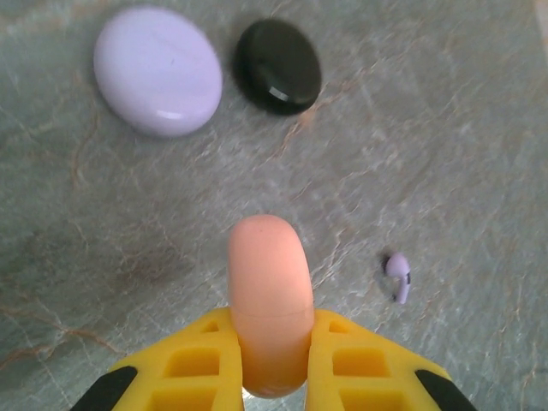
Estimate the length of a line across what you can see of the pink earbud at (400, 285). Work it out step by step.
Physical size ≈ 3.2 cm
Endpoints: (394, 254), (404, 303)
Apparent size = √((404 - 394)² + (303 - 254)²) = 50 px
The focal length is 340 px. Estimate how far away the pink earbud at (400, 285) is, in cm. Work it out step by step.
Distance from the camera = focal length × physical size / apparent size = 340 × 3.2 / 50 = 21.8 cm
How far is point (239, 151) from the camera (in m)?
0.16
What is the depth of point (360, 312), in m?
0.20
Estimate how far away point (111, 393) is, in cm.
5.5
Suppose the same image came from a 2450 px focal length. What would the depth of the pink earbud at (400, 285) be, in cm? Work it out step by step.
Distance from the camera = focal length × physical size / apparent size = 2450 × 3.2 / 50 = 156.8 cm
